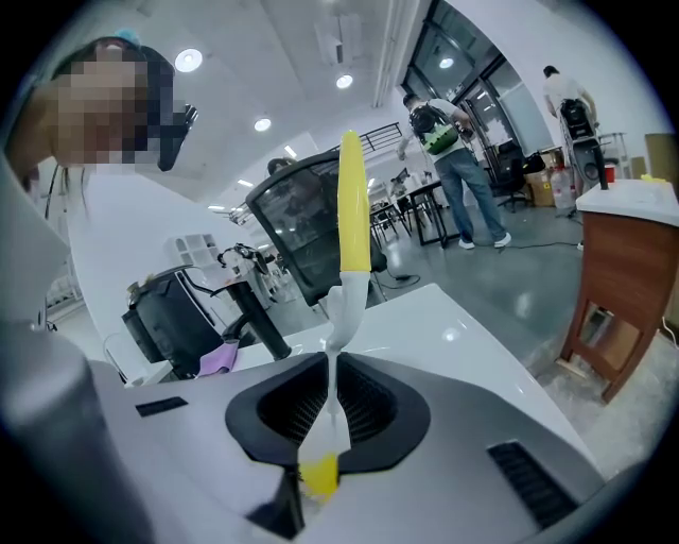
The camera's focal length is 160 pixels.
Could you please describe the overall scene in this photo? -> This is a fisheye view of a bright indoor workspace with white walls, ceiling lights, office chairs and tables. Several people are around the room, some of them with their backs to the camera. In the foreground, a yellow and white handled tool stands out in front of a grey and black device.
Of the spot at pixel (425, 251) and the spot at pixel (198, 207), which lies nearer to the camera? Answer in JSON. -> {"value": "spot at pixel (425, 251)"}
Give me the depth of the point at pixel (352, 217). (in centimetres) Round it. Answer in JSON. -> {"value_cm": 7}
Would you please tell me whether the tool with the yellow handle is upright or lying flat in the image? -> It appears upright in the image, with its yellow handle pointing up.
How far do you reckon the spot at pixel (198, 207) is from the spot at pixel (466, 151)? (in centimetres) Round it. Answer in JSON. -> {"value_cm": 440}
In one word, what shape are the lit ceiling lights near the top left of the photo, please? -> Round
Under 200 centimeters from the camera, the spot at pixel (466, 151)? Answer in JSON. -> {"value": true}
